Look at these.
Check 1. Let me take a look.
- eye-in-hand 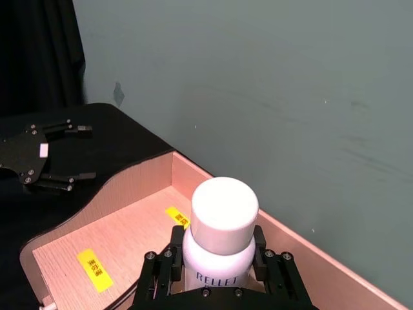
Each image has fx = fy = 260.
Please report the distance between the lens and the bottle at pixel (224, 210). Around 12.6cm.
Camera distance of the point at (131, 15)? It's 58.8cm away.
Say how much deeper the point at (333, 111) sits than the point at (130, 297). By about 12.3cm.
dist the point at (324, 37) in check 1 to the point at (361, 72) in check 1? Around 6.3cm, point to point.
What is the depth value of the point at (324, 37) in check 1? Close to 30.9cm.
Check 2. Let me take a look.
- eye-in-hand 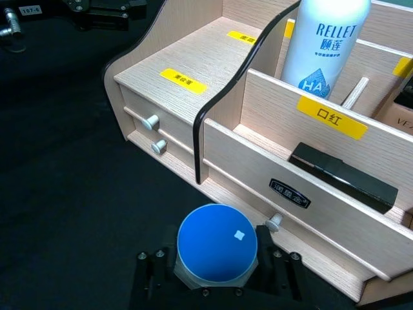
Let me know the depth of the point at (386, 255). 15.3cm.
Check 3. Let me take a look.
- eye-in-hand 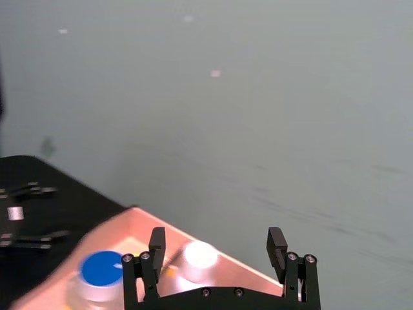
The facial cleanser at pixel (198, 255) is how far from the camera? About 25.6cm from the camera.
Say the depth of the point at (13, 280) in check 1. 30.0cm, roughly.
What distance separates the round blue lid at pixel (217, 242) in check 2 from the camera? The camera is 16.9cm from the round blue lid at pixel (217, 242) in check 2.
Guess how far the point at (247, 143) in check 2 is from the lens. I'd say 17.7cm.
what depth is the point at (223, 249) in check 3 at 53.5cm, roughly.
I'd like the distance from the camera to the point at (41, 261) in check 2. It's about 21.4cm away.
